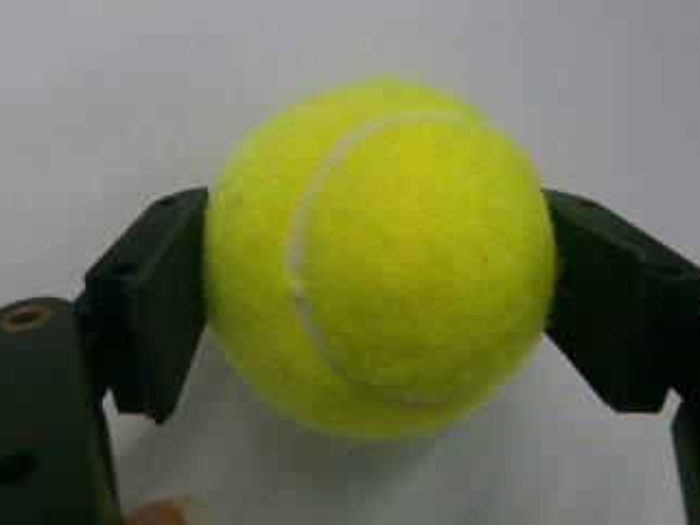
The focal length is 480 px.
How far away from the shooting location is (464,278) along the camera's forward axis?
0.063 m

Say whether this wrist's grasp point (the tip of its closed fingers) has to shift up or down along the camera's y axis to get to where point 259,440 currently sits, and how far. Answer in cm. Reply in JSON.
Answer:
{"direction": "down", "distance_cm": 4.5}

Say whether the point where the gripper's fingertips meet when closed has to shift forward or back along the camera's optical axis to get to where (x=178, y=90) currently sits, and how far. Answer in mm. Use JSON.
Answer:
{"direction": "forward", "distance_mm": 31}

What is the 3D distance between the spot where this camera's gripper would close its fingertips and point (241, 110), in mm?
62

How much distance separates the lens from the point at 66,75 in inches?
5.23

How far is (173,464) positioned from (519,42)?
0.178 metres

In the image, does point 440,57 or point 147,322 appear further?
point 440,57

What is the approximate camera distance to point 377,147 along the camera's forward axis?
0.065 meters

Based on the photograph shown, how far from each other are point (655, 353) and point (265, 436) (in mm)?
80

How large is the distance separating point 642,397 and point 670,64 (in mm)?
168

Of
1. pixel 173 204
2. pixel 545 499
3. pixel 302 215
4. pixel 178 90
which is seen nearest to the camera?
pixel 302 215

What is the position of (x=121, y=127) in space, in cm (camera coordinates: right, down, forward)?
(-6.4, -3.7, 13.0)

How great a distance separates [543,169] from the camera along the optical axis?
0.157 m

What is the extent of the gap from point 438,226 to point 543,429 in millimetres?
88

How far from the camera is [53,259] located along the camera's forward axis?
0.114m

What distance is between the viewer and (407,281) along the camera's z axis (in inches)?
2.43

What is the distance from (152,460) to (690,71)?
0.234 m

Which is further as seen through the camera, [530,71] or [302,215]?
[530,71]

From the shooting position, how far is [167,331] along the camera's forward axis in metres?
0.081

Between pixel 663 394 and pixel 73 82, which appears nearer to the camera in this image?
pixel 663 394

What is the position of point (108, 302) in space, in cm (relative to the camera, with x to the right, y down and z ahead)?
(-3.7, 0.6, 7.2)

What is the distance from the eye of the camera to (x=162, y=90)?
13.7 cm

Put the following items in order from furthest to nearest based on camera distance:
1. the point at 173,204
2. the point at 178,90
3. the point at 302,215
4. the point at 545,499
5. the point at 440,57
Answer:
the point at 440,57
the point at 178,90
the point at 545,499
the point at 173,204
the point at 302,215

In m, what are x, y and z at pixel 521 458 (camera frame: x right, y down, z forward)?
(0.043, 0.049, 0.120)

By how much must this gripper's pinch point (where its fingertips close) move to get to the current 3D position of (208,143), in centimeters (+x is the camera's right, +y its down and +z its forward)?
(-4.2, -2.9, 2.6)

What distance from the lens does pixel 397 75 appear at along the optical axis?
6.19 inches

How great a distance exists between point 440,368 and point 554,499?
0.258ft
